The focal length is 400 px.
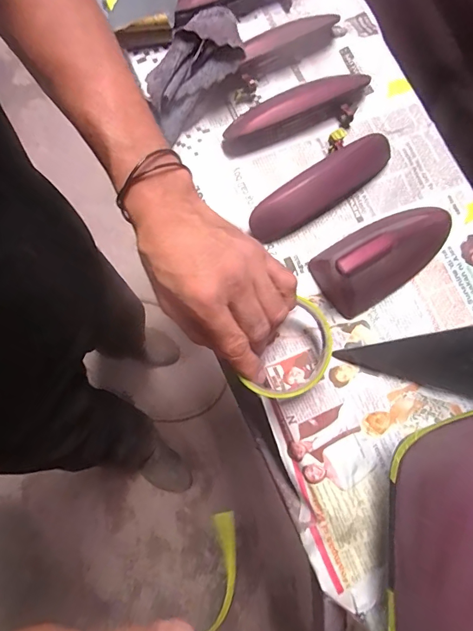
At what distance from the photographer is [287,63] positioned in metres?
0.437

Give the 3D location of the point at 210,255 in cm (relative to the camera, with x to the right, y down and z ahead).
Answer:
(-1.8, -4.2, 28.5)

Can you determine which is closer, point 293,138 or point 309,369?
point 309,369

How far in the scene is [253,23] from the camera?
45.5cm

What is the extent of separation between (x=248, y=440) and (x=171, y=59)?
40.34 inches

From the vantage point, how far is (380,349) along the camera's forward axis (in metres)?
0.339

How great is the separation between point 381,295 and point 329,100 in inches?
8.15

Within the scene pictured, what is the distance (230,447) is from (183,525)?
0.822 ft

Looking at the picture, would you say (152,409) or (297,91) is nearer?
(297,91)

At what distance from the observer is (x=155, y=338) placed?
126.2 cm

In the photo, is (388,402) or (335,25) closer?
(388,402)

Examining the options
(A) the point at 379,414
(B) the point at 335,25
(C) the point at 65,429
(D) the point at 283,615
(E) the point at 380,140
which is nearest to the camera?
(A) the point at 379,414

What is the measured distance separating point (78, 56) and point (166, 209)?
120mm

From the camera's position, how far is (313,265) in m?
0.381

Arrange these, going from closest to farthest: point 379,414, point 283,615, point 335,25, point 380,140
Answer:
point 379,414 → point 380,140 → point 335,25 → point 283,615

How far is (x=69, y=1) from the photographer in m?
0.283

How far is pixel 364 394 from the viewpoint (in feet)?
1.170

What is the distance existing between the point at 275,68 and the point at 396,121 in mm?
140

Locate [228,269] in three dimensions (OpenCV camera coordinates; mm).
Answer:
(-5, -32, 281)

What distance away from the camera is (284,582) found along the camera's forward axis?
115.0 cm

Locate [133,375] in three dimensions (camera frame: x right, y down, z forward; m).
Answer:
(-0.317, 0.186, 1.245)

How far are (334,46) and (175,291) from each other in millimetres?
348

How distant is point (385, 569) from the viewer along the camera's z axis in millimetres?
319
